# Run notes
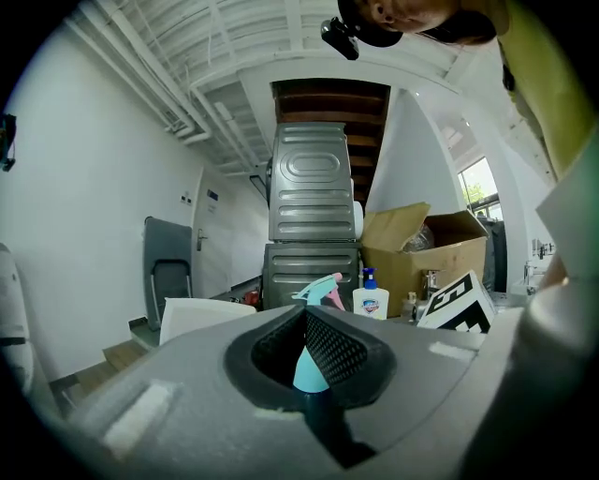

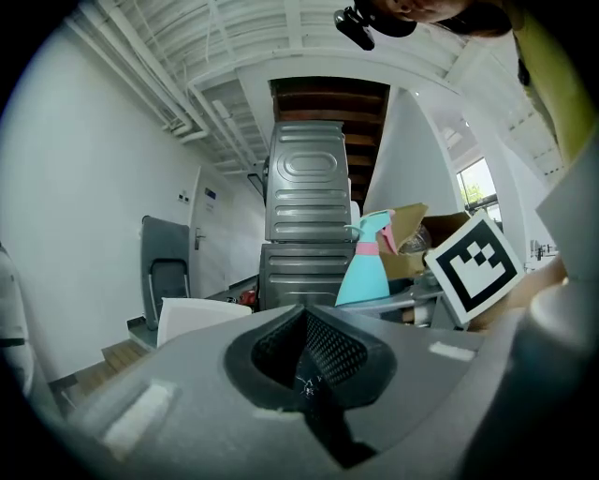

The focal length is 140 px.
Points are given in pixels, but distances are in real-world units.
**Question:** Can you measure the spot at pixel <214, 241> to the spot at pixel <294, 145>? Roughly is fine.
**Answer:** Best guess: 228 cm.

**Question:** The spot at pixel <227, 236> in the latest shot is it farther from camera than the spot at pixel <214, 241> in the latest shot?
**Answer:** yep

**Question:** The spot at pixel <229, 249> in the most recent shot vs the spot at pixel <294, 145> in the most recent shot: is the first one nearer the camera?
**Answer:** nope

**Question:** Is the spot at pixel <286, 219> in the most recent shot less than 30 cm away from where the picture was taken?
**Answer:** nope

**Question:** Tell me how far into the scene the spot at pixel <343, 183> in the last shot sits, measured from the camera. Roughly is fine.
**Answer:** 76 cm.

